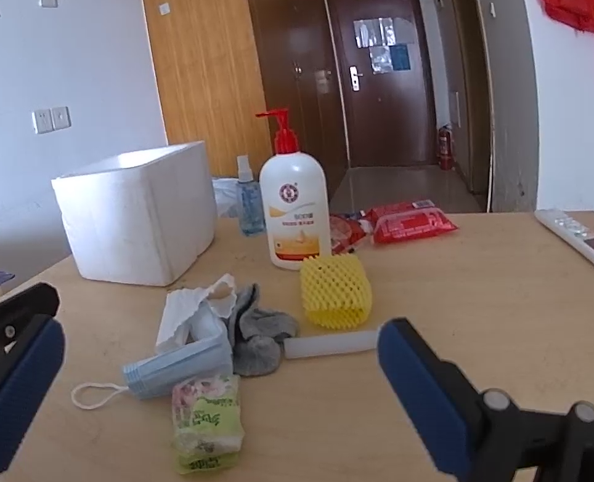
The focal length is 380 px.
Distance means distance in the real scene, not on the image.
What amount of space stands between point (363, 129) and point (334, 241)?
12.431ft

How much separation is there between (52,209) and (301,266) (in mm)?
1199

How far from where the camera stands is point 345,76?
151.07 inches

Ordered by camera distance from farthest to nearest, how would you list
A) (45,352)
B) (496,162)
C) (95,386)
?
1. (496,162)
2. (95,386)
3. (45,352)

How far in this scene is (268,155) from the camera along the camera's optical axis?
181.4cm

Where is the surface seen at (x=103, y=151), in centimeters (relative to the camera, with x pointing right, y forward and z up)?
(-82.9, 144.9, 38.5)

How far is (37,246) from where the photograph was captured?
1133mm

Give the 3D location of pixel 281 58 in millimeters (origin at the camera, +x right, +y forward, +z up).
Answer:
(-57, 1962, 1024)

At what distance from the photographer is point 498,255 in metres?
0.445

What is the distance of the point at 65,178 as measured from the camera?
1.418 ft

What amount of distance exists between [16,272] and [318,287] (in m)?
1.184

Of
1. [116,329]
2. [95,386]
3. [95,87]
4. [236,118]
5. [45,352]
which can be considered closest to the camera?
[45,352]

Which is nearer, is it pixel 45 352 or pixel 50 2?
pixel 45 352

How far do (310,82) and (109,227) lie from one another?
2476 millimetres

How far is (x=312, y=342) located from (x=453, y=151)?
3.862 meters

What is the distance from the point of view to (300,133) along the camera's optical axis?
2.302 m

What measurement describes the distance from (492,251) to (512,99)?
161.8 cm

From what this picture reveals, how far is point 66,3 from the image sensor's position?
111.7 centimetres

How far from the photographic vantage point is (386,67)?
369.3 centimetres

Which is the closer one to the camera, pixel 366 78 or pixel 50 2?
pixel 50 2

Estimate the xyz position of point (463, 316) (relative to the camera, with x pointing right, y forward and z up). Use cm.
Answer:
(16.8, 34.5, -7.6)

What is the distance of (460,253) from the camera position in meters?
0.468

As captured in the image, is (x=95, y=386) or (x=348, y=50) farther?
(x=348, y=50)
